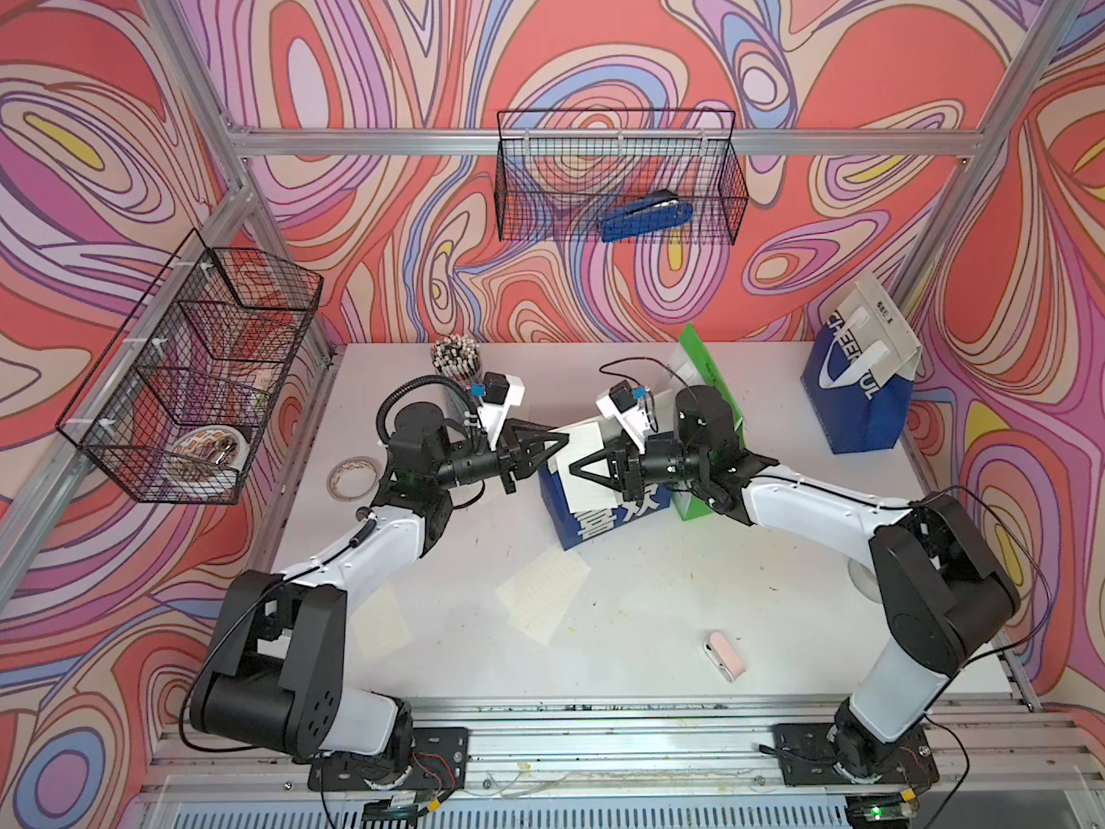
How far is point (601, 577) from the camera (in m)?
0.910
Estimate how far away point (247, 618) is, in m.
0.446
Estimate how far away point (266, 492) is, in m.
1.049
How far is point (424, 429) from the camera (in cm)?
65.6
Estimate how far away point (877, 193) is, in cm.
100.2
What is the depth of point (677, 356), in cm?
91.6
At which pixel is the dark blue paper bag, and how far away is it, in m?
(851, 403), 0.958 m
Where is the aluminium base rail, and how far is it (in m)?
(626, 771), 0.743 m
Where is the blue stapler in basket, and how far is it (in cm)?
(662, 209), 90.1 cm
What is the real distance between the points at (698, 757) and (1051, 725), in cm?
49.0
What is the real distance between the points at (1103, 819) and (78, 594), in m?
1.259
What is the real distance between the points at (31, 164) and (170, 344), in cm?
23.4
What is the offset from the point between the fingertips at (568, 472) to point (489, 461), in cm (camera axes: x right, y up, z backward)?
-10.0, 2.2, 7.2
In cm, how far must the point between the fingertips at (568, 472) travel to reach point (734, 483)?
23.2
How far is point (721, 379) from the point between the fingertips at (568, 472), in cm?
25.5
